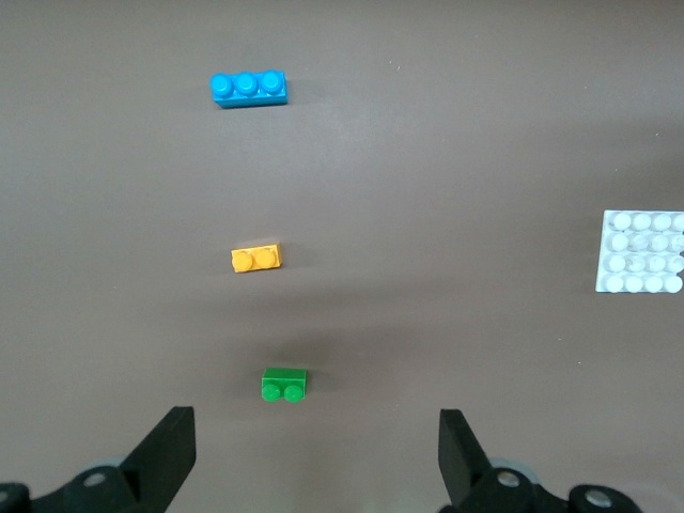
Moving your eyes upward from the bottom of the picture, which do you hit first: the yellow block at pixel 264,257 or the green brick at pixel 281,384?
The green brick.

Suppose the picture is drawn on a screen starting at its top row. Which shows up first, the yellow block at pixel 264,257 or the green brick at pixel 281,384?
The yellow block.

